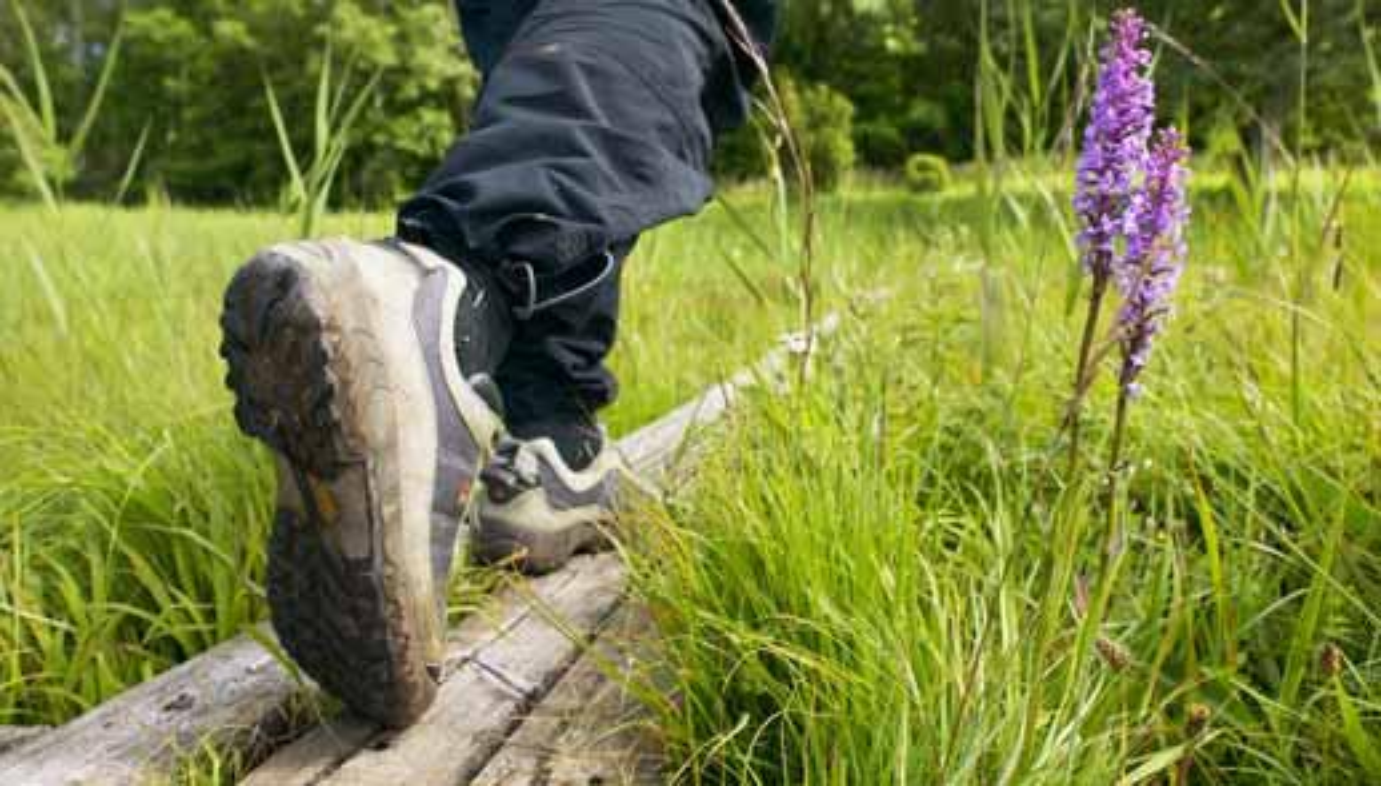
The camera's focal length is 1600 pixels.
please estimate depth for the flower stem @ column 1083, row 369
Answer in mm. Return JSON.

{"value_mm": 703}

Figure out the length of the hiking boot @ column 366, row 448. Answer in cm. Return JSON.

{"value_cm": 27.7}

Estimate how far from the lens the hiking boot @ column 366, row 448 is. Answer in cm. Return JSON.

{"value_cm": 91.6}

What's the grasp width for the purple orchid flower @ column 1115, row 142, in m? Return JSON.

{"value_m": 0.031}

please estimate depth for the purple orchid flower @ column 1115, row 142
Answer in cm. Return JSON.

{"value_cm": 80.5}

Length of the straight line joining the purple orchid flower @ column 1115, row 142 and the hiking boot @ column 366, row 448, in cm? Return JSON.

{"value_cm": 44.3}

